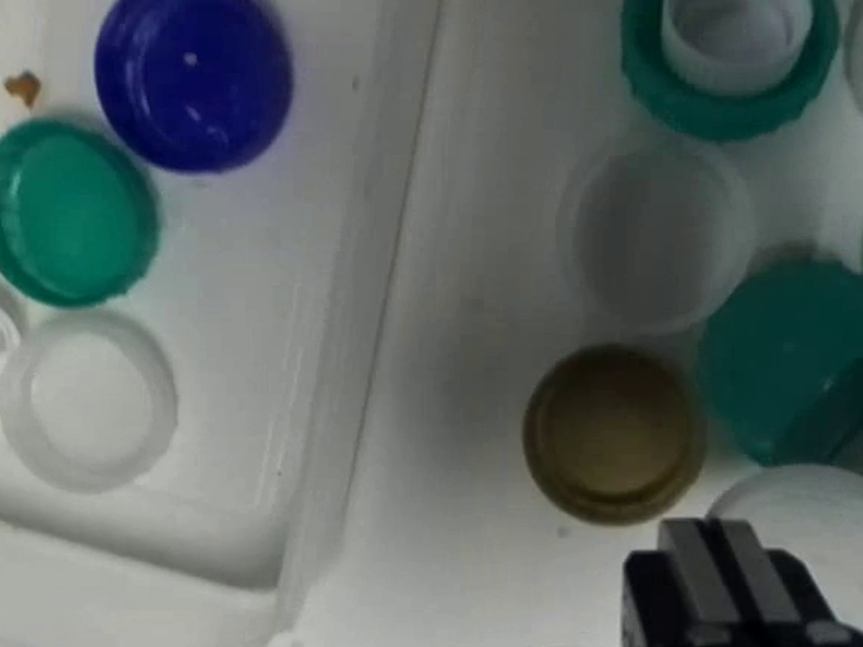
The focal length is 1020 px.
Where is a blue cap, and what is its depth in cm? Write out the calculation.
Pixel: (191, 69)
Endpoints: (94, 69), (291, 69)
Apparent size = 291 − 94 = 197 px
True size ≈ 4.2 cm
Depth = focal length × true size ÷ apparent size = 1020 × 4.2 ÷ 197 = 21.7 cm
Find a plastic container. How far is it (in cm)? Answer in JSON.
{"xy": [241, 330], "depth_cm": 23.9}
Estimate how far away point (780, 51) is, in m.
0.191
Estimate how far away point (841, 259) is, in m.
0.213
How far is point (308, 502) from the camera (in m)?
0.243
